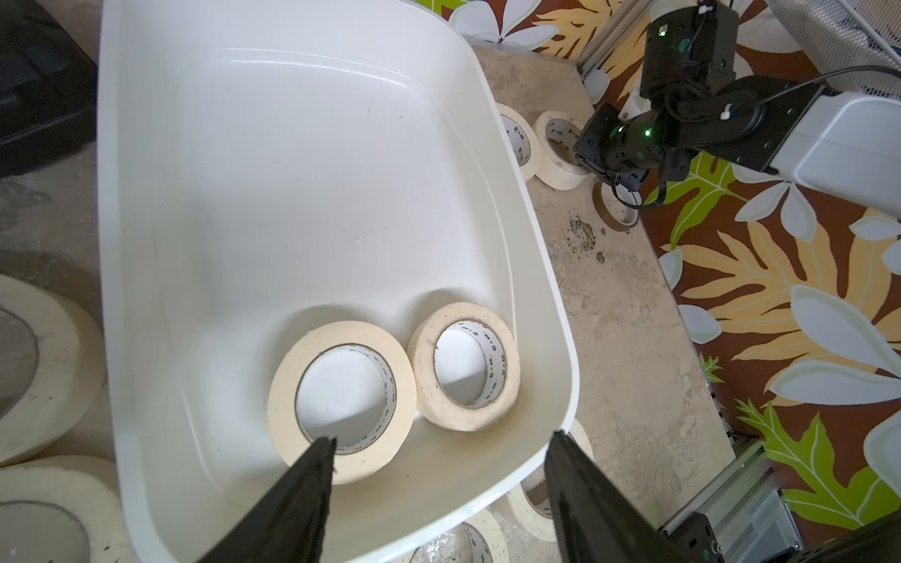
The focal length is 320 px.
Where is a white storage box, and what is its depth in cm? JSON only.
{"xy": [292, 146], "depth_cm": 33.9}
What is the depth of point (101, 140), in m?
0.20
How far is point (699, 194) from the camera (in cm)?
55.3
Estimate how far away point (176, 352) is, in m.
0.23
